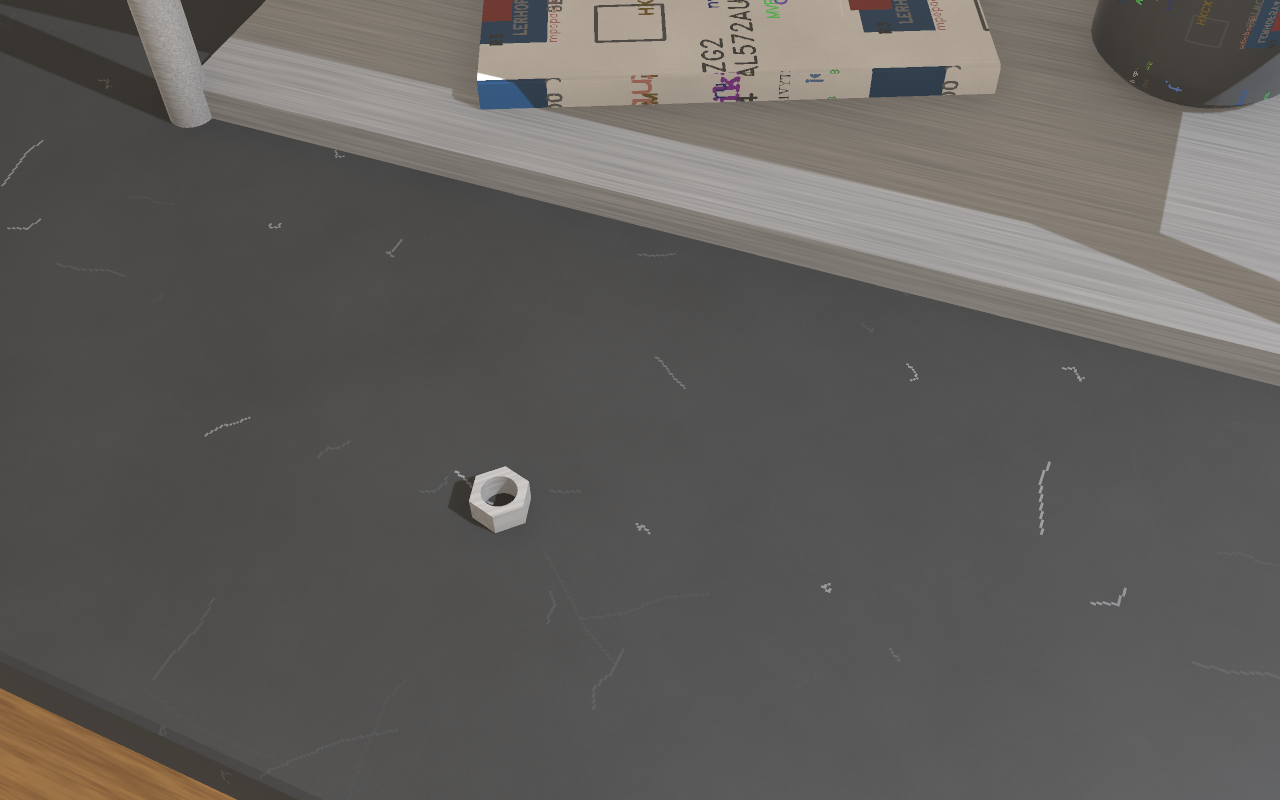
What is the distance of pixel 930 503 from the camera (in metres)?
0.389

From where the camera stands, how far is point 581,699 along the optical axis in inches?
13.77

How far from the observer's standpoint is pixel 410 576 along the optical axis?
0.375 meters

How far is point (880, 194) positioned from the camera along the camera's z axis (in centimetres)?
45.6

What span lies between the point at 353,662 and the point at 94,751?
93.5cm

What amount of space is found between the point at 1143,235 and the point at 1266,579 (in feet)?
0.420

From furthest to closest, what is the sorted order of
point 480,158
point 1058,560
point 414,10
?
point 414,10, point 480,158, point 1058,560

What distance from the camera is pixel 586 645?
1.181 feet

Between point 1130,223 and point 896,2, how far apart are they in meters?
0.133

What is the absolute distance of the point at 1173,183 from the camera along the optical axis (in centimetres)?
45.8

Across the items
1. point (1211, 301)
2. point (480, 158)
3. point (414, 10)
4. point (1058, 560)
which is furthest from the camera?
point (414, 10)

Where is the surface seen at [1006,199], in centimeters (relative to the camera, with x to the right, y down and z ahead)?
(12.7, -7.0, 45.4)

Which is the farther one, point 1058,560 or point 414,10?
point 414,10

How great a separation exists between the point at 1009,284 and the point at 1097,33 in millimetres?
134

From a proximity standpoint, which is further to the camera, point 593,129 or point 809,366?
point 593,129

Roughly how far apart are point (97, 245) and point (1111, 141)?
14.41 inches

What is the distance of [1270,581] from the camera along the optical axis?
370 mm

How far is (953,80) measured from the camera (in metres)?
0.486

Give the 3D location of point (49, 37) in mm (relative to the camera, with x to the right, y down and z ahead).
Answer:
(-247, -152, 548)

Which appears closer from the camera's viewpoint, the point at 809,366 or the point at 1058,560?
the point at 1058,560

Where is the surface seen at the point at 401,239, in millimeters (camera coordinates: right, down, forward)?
(-85, -57, 465)

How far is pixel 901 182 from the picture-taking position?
0.460 m

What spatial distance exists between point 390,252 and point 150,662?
16.7cm
